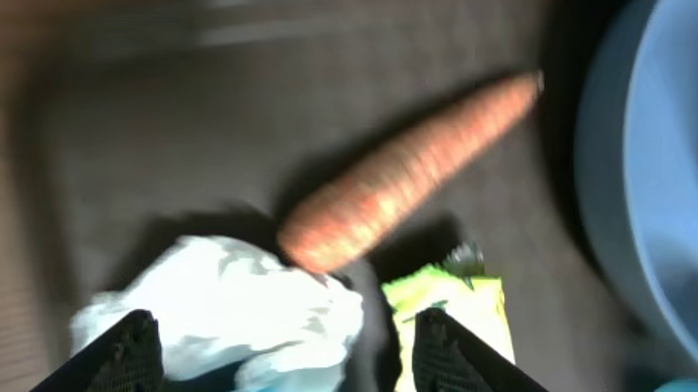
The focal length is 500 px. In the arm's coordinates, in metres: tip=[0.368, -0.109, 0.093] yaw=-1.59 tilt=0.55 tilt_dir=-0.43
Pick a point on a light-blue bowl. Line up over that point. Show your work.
Light-blue bowl: pixel (680, 74)
Spot straight below the gripper: (226, 269)
Gap right in the image ≈ 0.219 m
Gap up in the image ≈ 0.083 m
Image right, in the arm's axes = (cos(yaw), sin(yaw)) = (cos(-1.59), sin(-1.59)) = (-0.019, -1.000)
Image up, in the arm's axes = (-sin(yaw), cos(yaw)) = (1.000, -0.019)
Move = gap right · image right + gap up · image up = 0.219 · (-0.019, -1.000) + 0.083 · (1.000, -0.019) = (0.079, -0.221) m
New position = tip + move = (0.368, -0.109) + (0.079, -0.221) = (0.447, -0.330) m
Distance to move = √(0.079² + (-0.221)²) = 0.235 m
Lined up already (within 0.02 m)? 0.235 ≥ 0.02, so no
